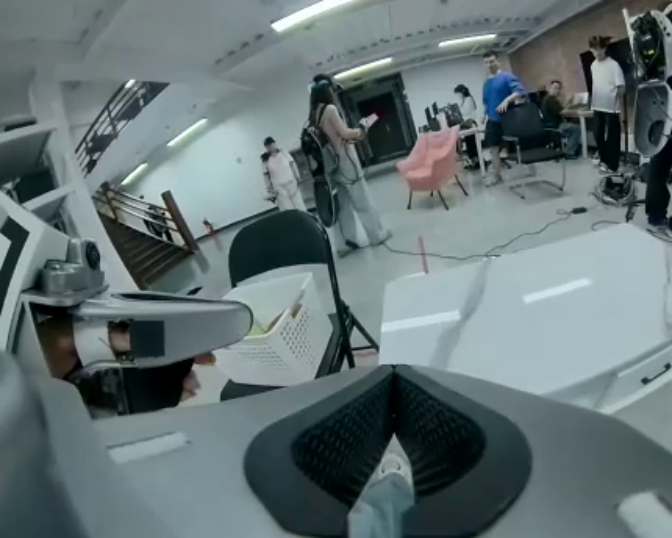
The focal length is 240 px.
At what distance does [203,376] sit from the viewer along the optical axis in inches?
61.28

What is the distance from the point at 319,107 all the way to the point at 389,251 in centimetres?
134.5

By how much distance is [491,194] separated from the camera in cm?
219.2

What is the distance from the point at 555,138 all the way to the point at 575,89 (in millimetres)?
2540

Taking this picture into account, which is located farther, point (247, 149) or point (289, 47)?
point (247, 149)

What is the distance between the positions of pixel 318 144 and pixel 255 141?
10.698 ft

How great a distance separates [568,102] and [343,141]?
410.0cm

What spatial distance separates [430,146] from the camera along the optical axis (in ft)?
8.438

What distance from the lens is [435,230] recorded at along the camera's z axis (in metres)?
2.007

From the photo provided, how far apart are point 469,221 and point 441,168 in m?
0.718

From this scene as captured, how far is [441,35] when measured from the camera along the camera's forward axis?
300.1cm

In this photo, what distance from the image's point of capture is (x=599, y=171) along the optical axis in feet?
5.203

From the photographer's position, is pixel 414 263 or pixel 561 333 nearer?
pixel 561 333

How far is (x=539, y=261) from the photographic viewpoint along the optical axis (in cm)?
55.8

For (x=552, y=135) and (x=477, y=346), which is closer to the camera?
(x=477, y=346)

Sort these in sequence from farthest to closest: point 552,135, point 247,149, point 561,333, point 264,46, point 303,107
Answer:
point 247,149 → point 303,107 → point 264,46 → point 552,135 → point 561,333

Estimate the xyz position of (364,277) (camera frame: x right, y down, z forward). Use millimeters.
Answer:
(220, 69, 1829)

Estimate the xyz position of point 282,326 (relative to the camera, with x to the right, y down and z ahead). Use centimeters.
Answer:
(-12.3, 12.8, 54.4)

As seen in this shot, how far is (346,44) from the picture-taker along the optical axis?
3.275m

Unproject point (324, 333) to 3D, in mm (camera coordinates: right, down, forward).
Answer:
(-38, 194, 718)

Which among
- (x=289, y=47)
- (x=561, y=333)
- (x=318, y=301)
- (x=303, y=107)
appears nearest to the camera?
(x=561, y=333)

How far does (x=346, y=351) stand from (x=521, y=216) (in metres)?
1.878

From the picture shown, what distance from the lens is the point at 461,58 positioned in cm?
358.9
